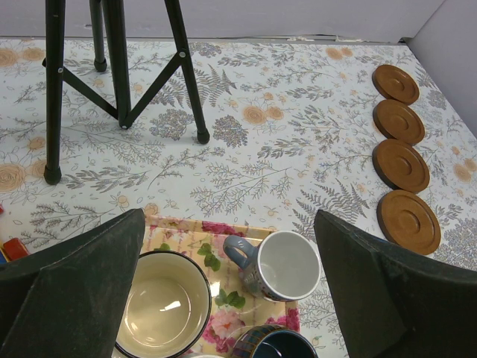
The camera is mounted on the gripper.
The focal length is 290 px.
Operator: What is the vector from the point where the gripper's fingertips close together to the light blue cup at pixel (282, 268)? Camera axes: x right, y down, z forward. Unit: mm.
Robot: (58, 83, 188)
